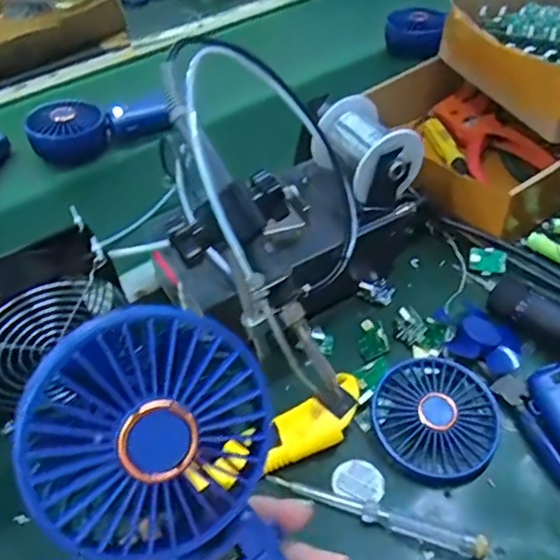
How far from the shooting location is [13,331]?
0.392 metres

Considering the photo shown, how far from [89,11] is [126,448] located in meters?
0.801

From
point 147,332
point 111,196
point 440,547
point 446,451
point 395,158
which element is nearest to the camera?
point 147,332

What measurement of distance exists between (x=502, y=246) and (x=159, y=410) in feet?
1.308

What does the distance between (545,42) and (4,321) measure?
52.2 cm

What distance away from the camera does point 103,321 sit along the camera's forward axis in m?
0.198

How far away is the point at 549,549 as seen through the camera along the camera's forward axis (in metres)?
0.358

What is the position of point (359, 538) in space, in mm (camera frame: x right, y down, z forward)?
(50, 161, 371)

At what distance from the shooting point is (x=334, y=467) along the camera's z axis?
40.6 centimetres

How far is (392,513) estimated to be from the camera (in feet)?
1.224

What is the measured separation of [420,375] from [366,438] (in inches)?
2.40

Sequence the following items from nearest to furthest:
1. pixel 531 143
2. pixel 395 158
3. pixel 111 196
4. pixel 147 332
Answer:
pixel 147 332
pixel 395 158
pixel 531 143
pixel 111 196

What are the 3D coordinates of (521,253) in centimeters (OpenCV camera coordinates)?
(21.0, -2.3, 51.7)

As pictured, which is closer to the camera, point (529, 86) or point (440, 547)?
point (440, 547)

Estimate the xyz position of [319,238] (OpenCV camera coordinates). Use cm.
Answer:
(3.0, -3.2, 45.2)

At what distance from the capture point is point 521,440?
41.5cm

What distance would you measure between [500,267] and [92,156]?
0.464 meters

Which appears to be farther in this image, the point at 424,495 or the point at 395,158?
the point at 395,158

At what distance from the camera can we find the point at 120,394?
0.651ft

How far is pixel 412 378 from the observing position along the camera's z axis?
0.430 meters

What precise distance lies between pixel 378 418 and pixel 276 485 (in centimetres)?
8.6

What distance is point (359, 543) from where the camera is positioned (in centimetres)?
37.0

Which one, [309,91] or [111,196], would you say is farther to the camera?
[309,91]
